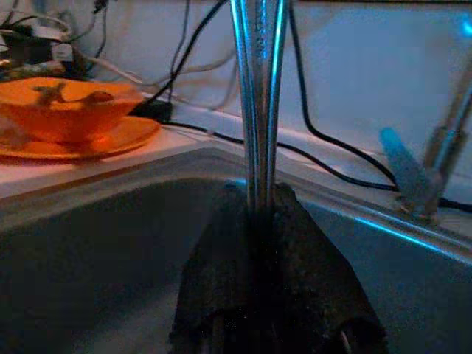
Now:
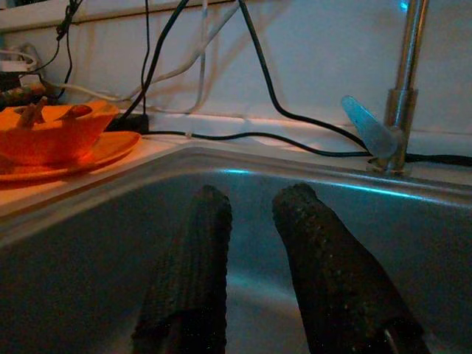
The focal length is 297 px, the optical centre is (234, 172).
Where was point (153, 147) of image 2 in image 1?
[171, 141]
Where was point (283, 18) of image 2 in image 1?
[331, 27]
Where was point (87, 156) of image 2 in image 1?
[103, 140]
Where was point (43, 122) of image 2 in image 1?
[62, 101]
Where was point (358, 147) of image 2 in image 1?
[387, 180]
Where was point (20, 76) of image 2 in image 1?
[53, 44]
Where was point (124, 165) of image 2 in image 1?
[139, 157]
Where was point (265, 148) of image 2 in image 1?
[286, 161]
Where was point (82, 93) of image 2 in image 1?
[111, 70]
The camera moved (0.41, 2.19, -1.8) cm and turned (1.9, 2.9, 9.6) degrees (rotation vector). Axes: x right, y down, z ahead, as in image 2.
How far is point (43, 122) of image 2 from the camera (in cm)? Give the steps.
Match in image 1: (62, 101)
Lens distortion: small
Corrected for the turn = (62, 101) rotated by (-1.9, -2.9, -9.6) degrees = (33, 141)
Parallax in y = 141 - 122 = 19 px
Pixels from centre = 141 - 172 = -31 px
Depth = (focal length · move down - pixels from centre · move ahead) / parallax = (297 · 2.19 - (-31) · (-1.8)) / 19 = (650.43 - 55.8) / 19 = 594.63 / 19 = 31.3 cm
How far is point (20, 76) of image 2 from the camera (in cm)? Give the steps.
Match in image 1: (53, 44)
Lens distortion: small
Corrected for the turn = (53, 44) rotated by (-1.9, -2.9, -9.6) degrees = (15, 85)
Parallax in y = 85 - 76 = 9 px, too small to triangulate
Depth by eye ≈ 57.6 cm
